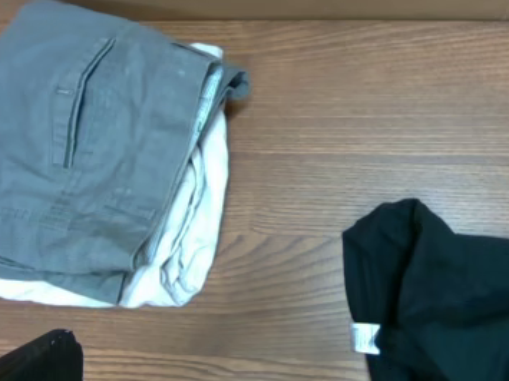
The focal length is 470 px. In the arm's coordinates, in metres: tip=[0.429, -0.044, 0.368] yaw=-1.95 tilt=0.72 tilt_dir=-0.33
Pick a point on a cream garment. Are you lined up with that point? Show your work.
Cream garment: at (167, 282)
Spot straight below the gripper: (315, 328)
Offset right in the image ≈ -0.143 m
Offset up in the image ≈ 0.041 m
Image right, in the arm's axes = (cos(yaw), sin(yaw)) = (cos(-1.95), sin(-1.95)) = (-0.370, -0.929)
Image up, in the arm's axes = (-sin(yaw), cos(yaw)) = (0.929, -0.370)
Move = offset right × image right + offset up × image up = -0.143 × (-0.370, -0.929) + 0.041 × (0.929, -0.370) = (0.091, 0.118) m
Goal = tip + move = (0.429, -0.044) + (0.091, 0.118) = (0.520, 0.074) m
Length of the move = √(0.091² + 0.118²) = 0.149 m
Lined up (within 0.02 m)? 0.149 ≥ 0.02, so no
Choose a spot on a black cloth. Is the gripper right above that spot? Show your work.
Black cloth: at (466, 297)
Spot straight below the gripper: (315, 328)
Offset right in the image ≈ 0.140 m
Offset up in the image ≈ 0.030 m
Image right, in the arm's axes = (cos(yaw), sin(yaw)) = (cos(-1.95), sin(-1.95)) = (-0.370, -0.929)
Image up, in the arm's axes = (-sin(yaw), cos(yaw)) = (0.929, -0.370)
Move = offset right × image right + offset up × image up = 0.140 × (-0.370, -0.929) + 0.030 × (0.929, -0.370) = (-0.024, -0.141) m
Goal = tip + move = (0.429, -0.044) + (-0.024, -0.141) = (0.405, -0.185) m
Length of the move = √((-0.024)² + (-0.141)²) = 0.143 m
Lined up (within 0.02 m)? 0.143 ≥ 0.02, so no
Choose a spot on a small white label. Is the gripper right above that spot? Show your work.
Small white label: at (364, 330)
Spot straight below the gripper: (315, 328)
Offset right in the image ≈ 0.046 m
Offset up in the image ≈ 0.000 m
Image right, in the arm's axes = (cos(yaw), sin(yaw)) = (cos(-1.95), sin(-1.95)) = (-0.370, -0.929)
Image up, in the arm's axes = (-sin(yaw), cos(yaw)) = (0.929, -0.370)
Move = offset right × image right + offset up × image up = 0.046 × (-0.370, -0.929) + 0.000 × (0.929, -0.370) = (-0.017, -0.043) m
Goal = tip + move = (0.429, -0.044) + (-0.017, -0.043) = (0.412, -0.087) m
Length of the move = √((-0.017)² + (-0.043)²) = 0.046 m
Lined up (within 0.02 m)? 0.046 ≥ 0.02, so no
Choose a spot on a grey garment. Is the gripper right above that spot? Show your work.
Grey garment: at (30, 201)
Spot straight below the gripper: (315, 328)
Offset right in the image ≈ -0.242 m
Offset up in the image ≈ 0.103 m
Image right, in the arm's axes = (cos(yaw), sin(yaw)) = (cos(-1.95), sin(-1.95)) = (-0.370, -0.929)
Image up, in the arm's axes = (-sin(yaw), cos(yaw)) = (0.929, -0.370)
Move = offset right × image right + offset up × image up = -0.242 × (-0.370, -0.929) + 0.103 × (0.929, -0.370) = (0.185, 0.187) m
Goal = tip + move = (0.429, -0.044) + (0.185, 0.187) = (0.614, 0.143) m
Length of the move = √(0.185² + 0.187²) = 0.263 m
Lined up (within 0.02 m)? 0.263 ≥ 0.02, so no
